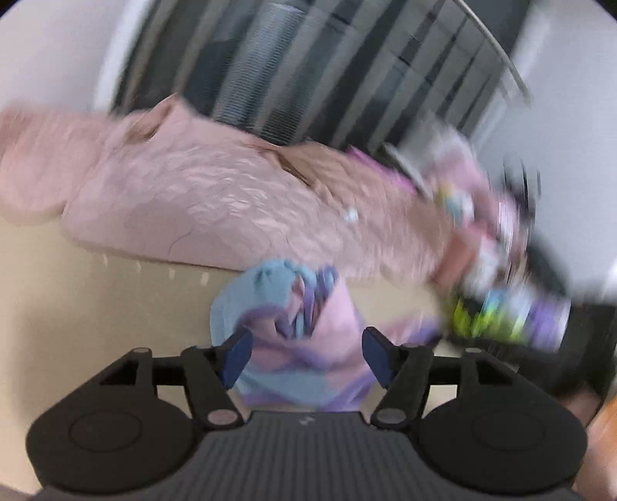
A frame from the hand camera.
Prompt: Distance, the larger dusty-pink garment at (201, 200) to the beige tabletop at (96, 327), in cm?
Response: Around 28.6 cm.

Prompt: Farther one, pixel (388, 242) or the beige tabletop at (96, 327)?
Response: Pixel (388, 242).

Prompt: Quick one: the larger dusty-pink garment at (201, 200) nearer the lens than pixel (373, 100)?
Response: Yes.

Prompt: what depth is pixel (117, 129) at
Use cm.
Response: Around 43.0 cm.

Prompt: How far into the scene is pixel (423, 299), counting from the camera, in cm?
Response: Around 53.2 cm.

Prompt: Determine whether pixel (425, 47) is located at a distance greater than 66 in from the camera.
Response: No.

